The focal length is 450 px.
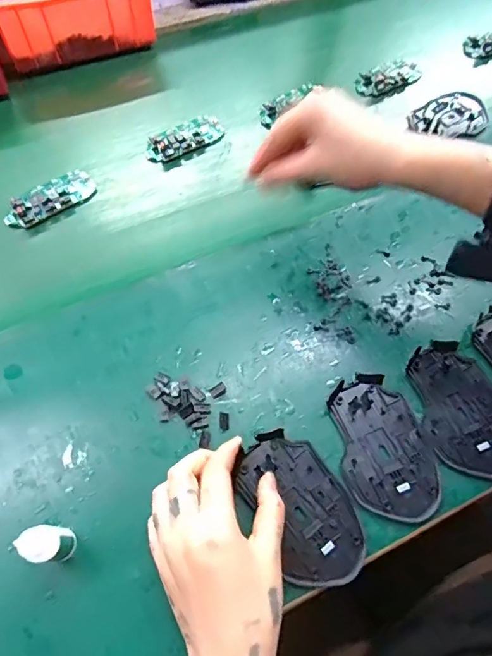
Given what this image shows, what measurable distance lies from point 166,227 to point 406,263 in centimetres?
25.4

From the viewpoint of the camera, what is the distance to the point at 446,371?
397mm

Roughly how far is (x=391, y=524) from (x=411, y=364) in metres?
0.135

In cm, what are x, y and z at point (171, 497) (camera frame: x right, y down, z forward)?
(-5.1, 11.5, 30.4)

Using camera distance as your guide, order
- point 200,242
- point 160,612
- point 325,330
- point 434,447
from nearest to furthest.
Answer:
point 160,612 → point 434,447 → point 325,330 → point 200,242

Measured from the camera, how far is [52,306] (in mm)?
434

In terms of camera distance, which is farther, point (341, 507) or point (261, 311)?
point (261, 311)

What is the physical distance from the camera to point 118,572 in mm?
324

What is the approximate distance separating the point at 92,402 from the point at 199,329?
4.39 inches

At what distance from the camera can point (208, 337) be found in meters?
0.407

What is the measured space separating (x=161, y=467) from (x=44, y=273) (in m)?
0.236

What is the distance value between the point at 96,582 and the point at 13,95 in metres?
0.582

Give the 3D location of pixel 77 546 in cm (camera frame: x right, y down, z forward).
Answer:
(-12.4, 16.1, 32.8)

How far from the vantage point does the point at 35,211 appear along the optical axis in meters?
0.470

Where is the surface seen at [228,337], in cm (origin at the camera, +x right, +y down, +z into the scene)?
(-1.6, 0.9, 40.8)

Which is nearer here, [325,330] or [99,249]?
[325,330]

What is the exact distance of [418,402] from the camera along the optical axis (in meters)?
0.385

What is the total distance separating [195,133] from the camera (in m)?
0.538

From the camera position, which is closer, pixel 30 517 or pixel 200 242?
pixel 30 517

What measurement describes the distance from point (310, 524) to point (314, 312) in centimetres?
18.5

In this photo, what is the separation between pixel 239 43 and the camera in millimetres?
680

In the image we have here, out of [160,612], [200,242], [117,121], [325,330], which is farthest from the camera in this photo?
[117,121]

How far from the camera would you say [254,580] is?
0.924ft
